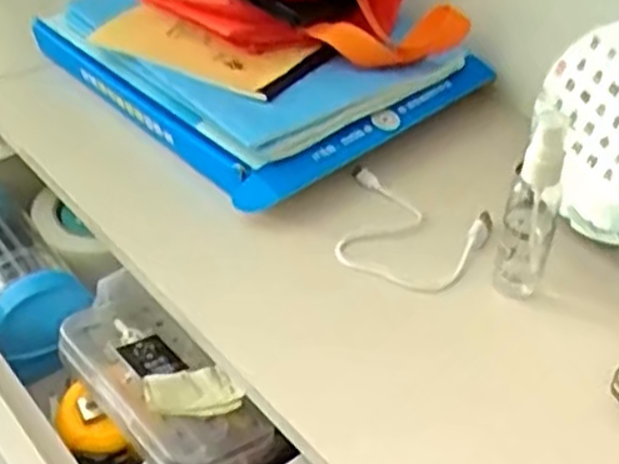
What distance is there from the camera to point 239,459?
548 mm

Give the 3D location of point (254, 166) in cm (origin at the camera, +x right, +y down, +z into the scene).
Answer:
(-4.0, -4.7, 63.8)

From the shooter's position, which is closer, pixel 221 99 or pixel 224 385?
pixel 224 385

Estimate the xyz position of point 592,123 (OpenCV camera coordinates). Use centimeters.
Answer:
(19.0, -7.3, 59.3)

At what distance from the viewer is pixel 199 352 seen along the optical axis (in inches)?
24.25

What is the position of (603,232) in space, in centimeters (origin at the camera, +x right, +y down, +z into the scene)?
(19.8, 0.0, 59.1)

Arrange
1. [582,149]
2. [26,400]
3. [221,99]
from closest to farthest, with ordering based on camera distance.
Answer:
[26,400] < [582,149] < [221,99]

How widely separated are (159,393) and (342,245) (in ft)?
0.534

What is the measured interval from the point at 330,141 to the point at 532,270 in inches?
7.31

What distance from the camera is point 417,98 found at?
2.311ft

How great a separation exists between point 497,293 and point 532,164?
11.2cm

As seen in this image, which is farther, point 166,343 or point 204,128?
point 204,128

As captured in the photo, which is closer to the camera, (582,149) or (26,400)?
(26,400)

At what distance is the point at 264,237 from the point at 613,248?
0.797 ft

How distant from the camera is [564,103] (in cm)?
60.8

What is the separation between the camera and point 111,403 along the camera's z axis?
560 millimetres

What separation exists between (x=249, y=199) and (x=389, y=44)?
8.21 inches

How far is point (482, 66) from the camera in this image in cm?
73.9

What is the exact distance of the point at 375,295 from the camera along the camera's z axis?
613 millimetres

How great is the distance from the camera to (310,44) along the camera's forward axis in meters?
0.740

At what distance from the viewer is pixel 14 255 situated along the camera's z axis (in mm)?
720

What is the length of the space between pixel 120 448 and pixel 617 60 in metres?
0.424

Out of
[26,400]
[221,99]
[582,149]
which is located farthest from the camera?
[221,99]
